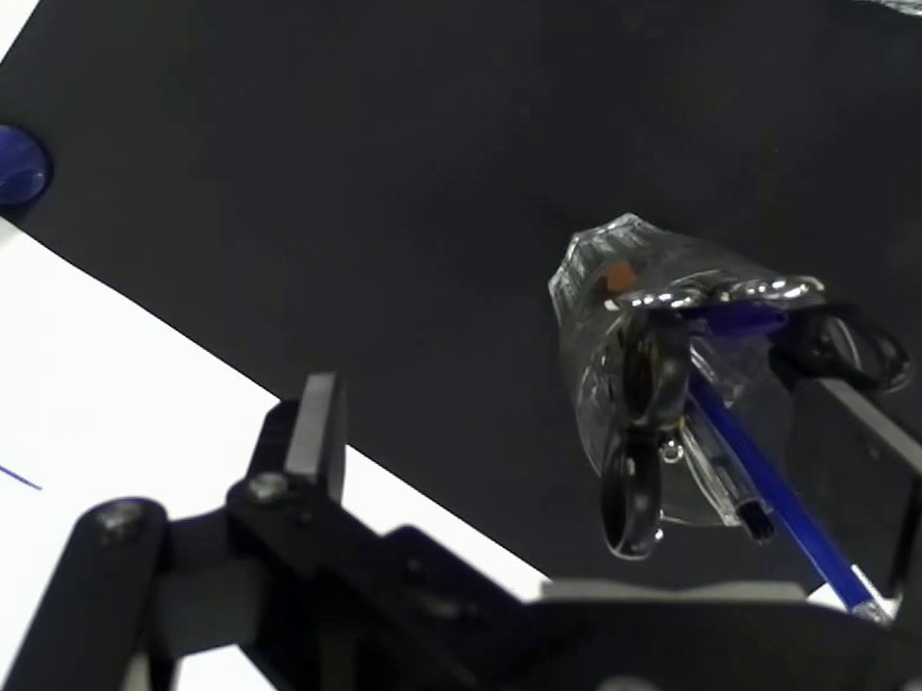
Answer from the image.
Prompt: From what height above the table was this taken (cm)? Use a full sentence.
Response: The camera is 32.2 cm above the table.

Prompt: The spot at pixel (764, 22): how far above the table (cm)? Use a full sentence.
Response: Measured up from the table, the spot at pixel (764, 22) is at 0.0 cm.

